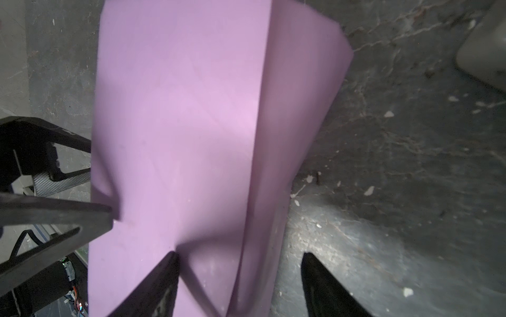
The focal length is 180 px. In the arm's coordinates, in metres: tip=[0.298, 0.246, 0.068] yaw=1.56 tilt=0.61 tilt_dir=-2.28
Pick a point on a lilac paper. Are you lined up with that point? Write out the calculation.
Lilac paper: at (181, 106)
Going straight down, the gripper lands at: (274, 217)
Error right in the image: about -0.012 m
Error up in the image: about 0.072 m
Image right, in the arm's axes = (cos(yaw), sin(yaw)) = (cos(1.56), sin(1.56)) = (0.011, 1.000)
Image up, in the arm's axes = (-sin(yaw), cos(yaw)) = (-1.000, 0.011)
Move = error right * image right + error up * image up = -0.012 * (0.011, 1.000) + 0.072 * (-1.000, 0.011) = (-0.072, -0.011) m
New position = tip + move = (0.298, 0.246) + (-0.072, -0.011) = (0.226, 0.235) m
Length of the move = sqrt((-0.072)^2 + (-0.011)^2) = 0.073 m
Lined up (within 0.02 m)? 0.073 >= 0.02, so no
